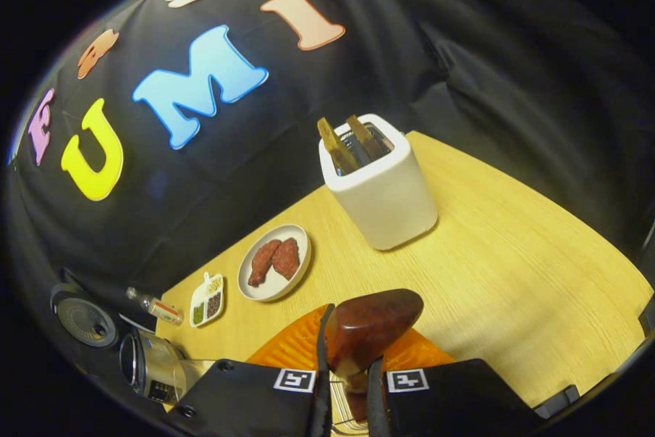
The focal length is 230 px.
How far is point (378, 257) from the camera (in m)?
0.38
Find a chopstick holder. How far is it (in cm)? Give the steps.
Pixel: (384, 195)
Endpoints: (338, 202), (417, 160)
Apparent span = sqrt((417 - 338)**2 + (202 - 160)**2) = 89 px
Real span ~ 11.8 cm
Depth = focal length * real span / apparent span = 230 * 11.8 / 89 = 30.5 cm
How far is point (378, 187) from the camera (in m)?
0.28
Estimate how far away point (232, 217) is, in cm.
72.0
